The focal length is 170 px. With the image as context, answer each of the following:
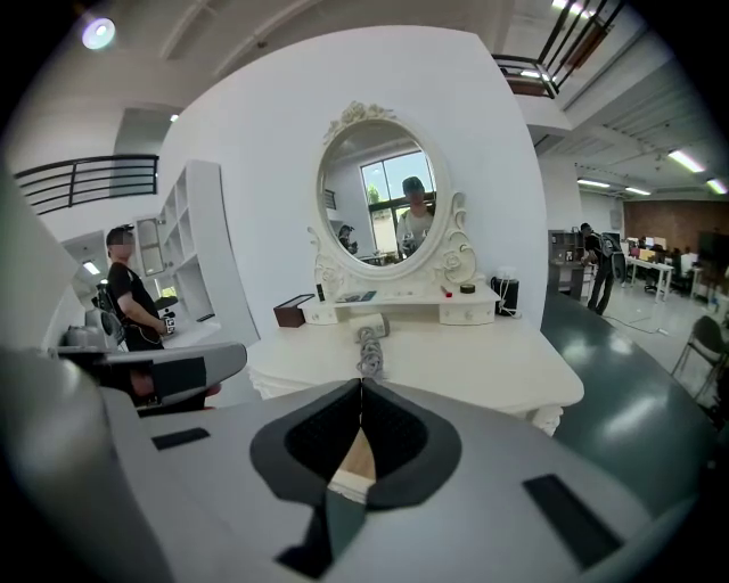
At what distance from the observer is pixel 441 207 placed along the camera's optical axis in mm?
501

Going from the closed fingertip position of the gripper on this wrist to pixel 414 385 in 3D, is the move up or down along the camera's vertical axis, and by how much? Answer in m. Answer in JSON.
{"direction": "down", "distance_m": 0.127}

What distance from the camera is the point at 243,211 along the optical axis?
2.866 ft

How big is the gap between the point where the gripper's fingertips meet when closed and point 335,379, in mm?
310

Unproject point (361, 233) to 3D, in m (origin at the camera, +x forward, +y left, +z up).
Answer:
(0.666, 0.005, 0.250)

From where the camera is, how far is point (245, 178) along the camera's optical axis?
2.582 ft

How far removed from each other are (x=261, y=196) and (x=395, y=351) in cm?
100.3

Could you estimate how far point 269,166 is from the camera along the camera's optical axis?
70.3 cm

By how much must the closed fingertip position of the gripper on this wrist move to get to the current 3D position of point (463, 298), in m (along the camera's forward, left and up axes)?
(0.361, -0.303, 0.046)

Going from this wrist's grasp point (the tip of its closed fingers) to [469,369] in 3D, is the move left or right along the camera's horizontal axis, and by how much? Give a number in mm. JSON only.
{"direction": "right", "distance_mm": 236}

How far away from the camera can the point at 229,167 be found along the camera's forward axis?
0.813 meters

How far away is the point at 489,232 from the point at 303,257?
78.2cm

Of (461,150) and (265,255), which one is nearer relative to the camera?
(461,150)

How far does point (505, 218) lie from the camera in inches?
17.86

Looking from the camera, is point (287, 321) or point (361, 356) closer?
point (361, 356)

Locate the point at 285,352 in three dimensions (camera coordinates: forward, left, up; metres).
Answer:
(0.535, 0.260, -0.188)

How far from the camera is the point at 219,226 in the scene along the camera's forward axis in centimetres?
91.6

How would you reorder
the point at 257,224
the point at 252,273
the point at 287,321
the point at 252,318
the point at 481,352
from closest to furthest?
the point at 481,352 < the point at 287,321 < the point at 257,224 < the point at 252,273 < the point at 252,318

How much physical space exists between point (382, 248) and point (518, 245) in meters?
0.503

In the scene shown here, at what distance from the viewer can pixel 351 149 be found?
0.559 meters

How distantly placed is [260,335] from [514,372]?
144.8cm

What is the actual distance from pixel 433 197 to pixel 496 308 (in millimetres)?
425

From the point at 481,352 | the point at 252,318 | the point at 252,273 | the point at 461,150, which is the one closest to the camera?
the point at 481,352

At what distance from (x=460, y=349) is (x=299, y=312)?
625mm

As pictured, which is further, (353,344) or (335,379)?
(353,344)

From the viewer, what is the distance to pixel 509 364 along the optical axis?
0.291 metres

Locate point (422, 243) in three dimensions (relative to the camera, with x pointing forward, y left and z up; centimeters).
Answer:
(57.4, -20.8, 18.8)
